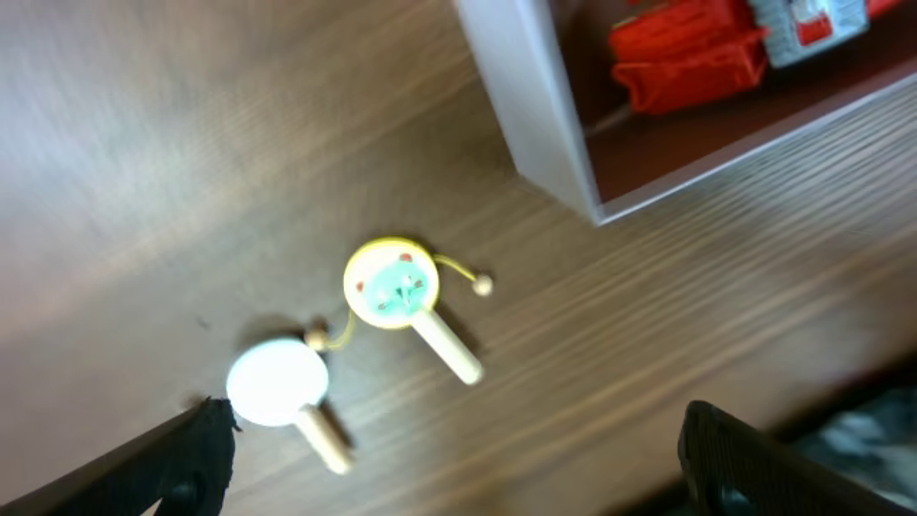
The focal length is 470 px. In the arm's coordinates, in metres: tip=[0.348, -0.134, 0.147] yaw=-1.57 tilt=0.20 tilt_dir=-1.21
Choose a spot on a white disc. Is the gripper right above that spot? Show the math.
White disc: pixel (278, 374)
Spot straight below the gripper: (401, 209)
Gap right in the image ≈ -0.070 m
Gap up in the image ≈ -0.085 m
Image right, in the arm's axes = (cos(yaw), sin(yaw)) = (cos(-1.57), sin(-1.57)) = (0.001, -1.000)
Image up, in the arm's axes = (-sin(yaw), cos(yaw)) = (1.000, 0.001)
Move = gap right × image right + gap up × image up = -0.070 × (0.001, -1.000) + (-0.085) × (1.000, 0.001) = (-0.085, 0.070) m
Target = tip + move = (0.348, -0.134) + (-0.085, 0.070) = (0.263, -0.064) m
Distance to move = √((-0.085)² + 0.070²) = 0.110 m
Lined up (within 0.02 m)? 0.110 ≥ 0.02, so no
